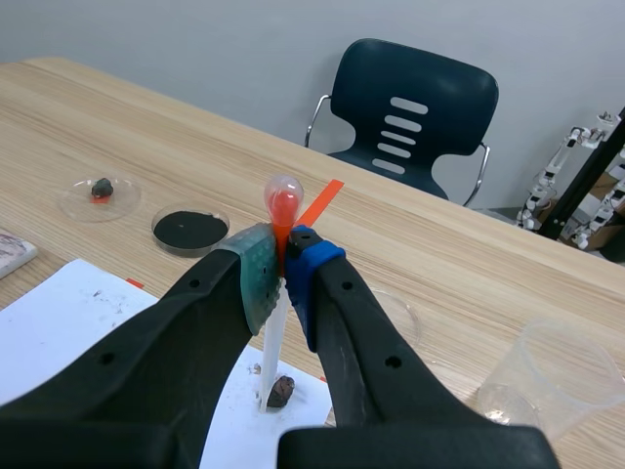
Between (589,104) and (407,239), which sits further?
(589,104)

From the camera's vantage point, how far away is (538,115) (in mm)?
1552

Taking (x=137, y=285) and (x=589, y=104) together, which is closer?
(x=137, y=285)

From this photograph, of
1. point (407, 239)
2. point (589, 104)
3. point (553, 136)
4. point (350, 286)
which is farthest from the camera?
point (553, 136)

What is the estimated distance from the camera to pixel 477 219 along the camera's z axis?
58.7cm

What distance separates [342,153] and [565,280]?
2.881 ft

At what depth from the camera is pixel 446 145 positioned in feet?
3.72

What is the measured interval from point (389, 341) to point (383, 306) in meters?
0.36

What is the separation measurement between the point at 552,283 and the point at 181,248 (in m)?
0.47

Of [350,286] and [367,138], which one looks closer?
[350,286]

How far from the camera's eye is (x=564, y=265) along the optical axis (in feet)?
1.76

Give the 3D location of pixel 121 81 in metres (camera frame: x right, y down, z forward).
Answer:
(-0.393, -0.302, 0.754)

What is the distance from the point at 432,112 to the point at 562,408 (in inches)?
37.67

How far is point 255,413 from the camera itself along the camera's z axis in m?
0.31

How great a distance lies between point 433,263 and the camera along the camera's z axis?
1.615 feet

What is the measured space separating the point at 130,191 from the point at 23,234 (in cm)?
12.9

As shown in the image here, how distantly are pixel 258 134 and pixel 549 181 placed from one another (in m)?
1.54

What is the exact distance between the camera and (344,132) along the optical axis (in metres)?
1.35

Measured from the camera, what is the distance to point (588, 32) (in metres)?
1.31

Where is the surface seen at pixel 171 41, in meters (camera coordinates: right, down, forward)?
(-0.430, -0.559, 1.105)

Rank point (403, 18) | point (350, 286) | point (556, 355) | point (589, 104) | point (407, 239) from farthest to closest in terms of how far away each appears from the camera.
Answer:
point (589, 104) → point (403, 18) → point (407, 239) → point (556, 355) → point (350, 286)

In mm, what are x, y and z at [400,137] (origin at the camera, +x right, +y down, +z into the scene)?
(256, -297, 1188)

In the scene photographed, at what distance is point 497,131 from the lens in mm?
1590
